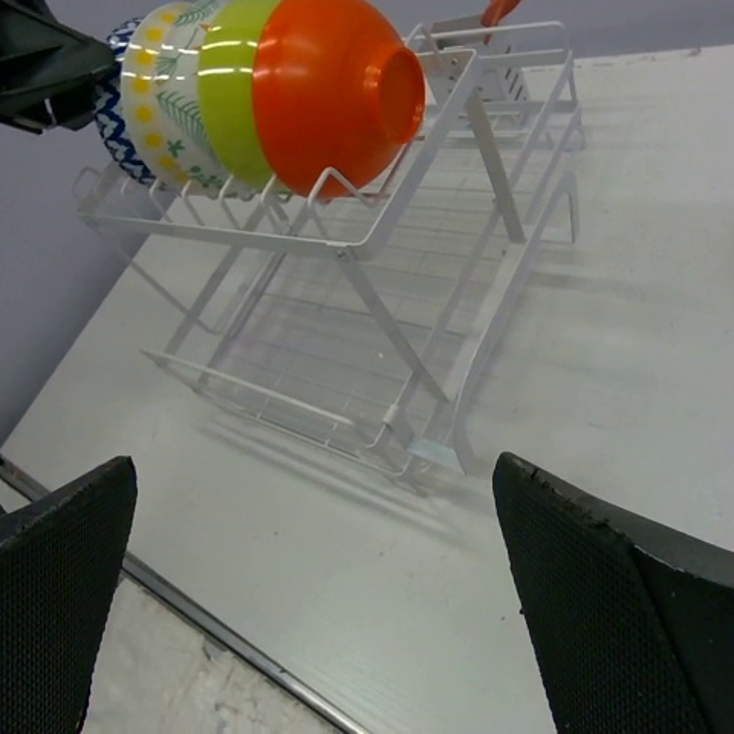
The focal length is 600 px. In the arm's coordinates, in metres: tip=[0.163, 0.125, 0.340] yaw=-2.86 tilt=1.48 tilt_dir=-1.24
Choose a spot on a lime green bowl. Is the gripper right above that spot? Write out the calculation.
Lime green bowl: at (228, 49)
Going straight down, the gripper lands at: (560, 653)
Error right in the picture ≈ -0.058 m
Error up in the picture ≈ 0.253 m
Picture right, in the arm's axes = (cos(yaw), sin(yaw)) = (cos(-2.86), sin(-2.86)) = (-0.961, -0.278)
Picture up, in the arm's axes = (-sin(yaw), cos(yaw)) = (0.278, -0.961)
Move = error right × picture right + error up × picture up = -0.058 × (-0.961, -0.278) + 0.253 × (0.278, -0.961) = (0.126, -0.227) m
Goal = tip + move = (0.163, 0.125) + (0.126, -0.227) = (0.289, -0.102) m
Distance to move = √(0.126² + (-0.227)²) = 0.260 m
Lined up (within 0.02 m)? 0.260 ≥ 0.02, so no
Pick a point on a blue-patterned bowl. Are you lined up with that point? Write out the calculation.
Blue-patterned bowl: at (110, 121)
Going straight down, the gripper lands at: (560, 653)
Error right in the picture ≈ -0.167 m
Error up in the picture ≈ 0.288 m
Picture right, in the arm's axes = (cos(yaw), sin(yaw)) = (cos(-2.86), sin(-2.86)) = (-0.961, -0.278)
Picture up, in the arm's axes = (-sin(yaw), cos(yaw)) = (0.278, -0.961)
Move = error right × picture right + error up × picture up = -0.167 × (-0.961, -0.278) + 0.288 × (0.278, -0.961) = (0.241, -0.230) m
Goal = tip + move = (0.163, 0.125) + (0.241, -0.230) = (0.404, -0.105) m
Distance to move = √(0.241² + (-0.230)²) = 0.333 m
Lined up (within 0.02 m)? 0.333 ≥ 0.02, so no
